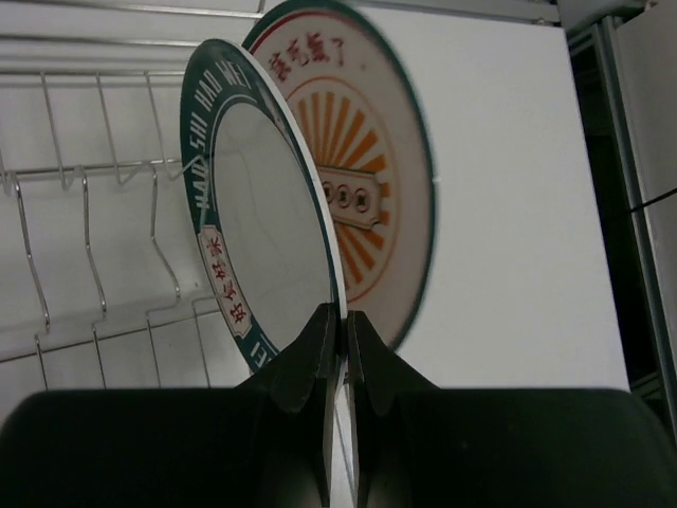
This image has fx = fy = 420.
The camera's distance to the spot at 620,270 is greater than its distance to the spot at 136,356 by 38cm.
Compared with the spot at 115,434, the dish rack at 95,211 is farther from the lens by 25cm.
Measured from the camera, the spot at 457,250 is 41cm away.
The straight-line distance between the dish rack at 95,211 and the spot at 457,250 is 31cm.
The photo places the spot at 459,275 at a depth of 41cm.
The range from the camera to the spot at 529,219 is 46cm.
